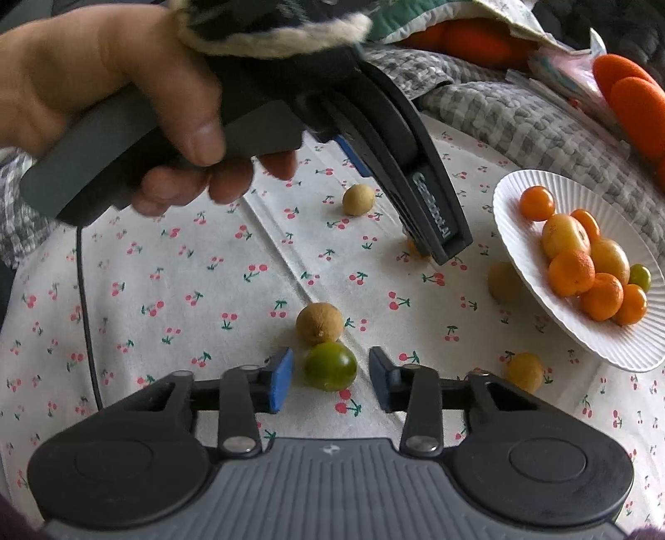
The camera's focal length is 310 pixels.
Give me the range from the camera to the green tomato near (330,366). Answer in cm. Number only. 15.4
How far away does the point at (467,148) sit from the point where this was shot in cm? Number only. 32.5
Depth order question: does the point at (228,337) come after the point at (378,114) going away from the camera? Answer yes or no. yes
